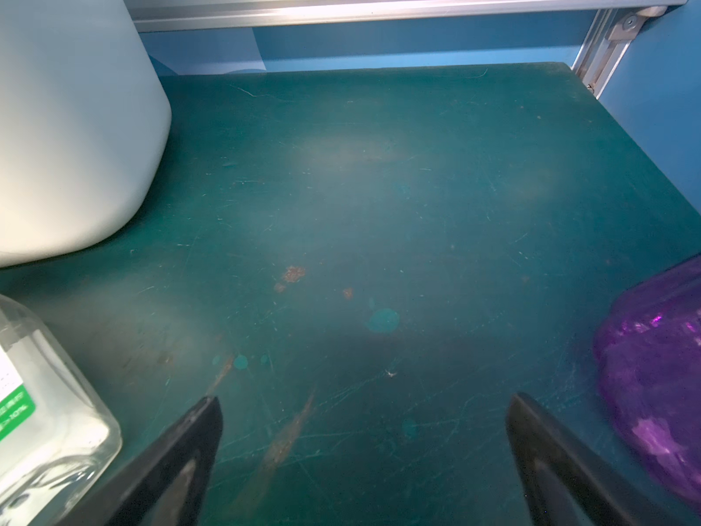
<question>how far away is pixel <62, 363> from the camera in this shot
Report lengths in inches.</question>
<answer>It's about 6.2 inches away.</answer>
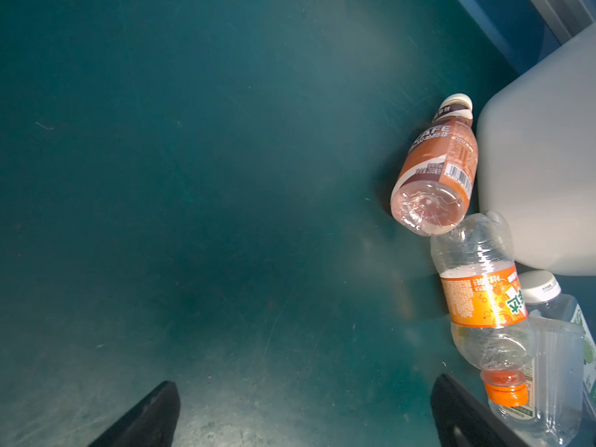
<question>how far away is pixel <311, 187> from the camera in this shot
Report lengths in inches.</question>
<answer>It's about 8.0 inches away.</answer>
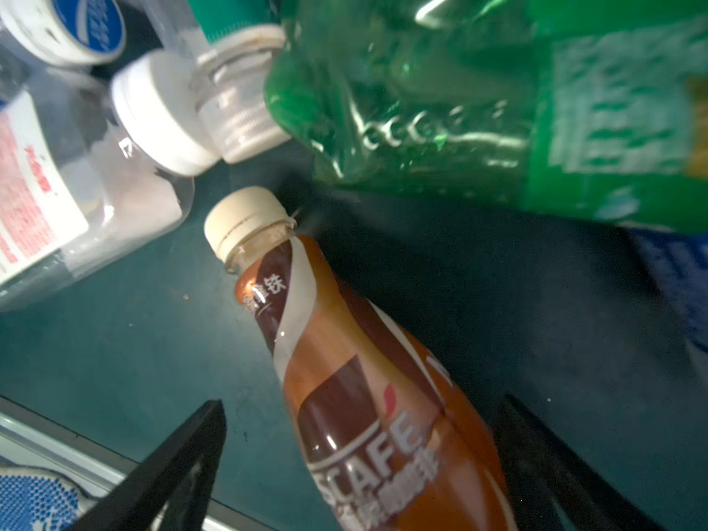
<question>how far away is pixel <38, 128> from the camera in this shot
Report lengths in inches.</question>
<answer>It's about 4.1 inches away.</answer>
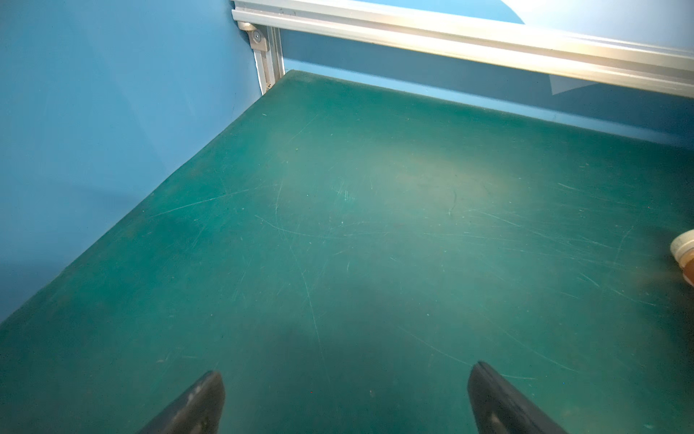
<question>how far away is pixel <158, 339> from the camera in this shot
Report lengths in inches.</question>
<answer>It's about 5.9 inches away.</answer>
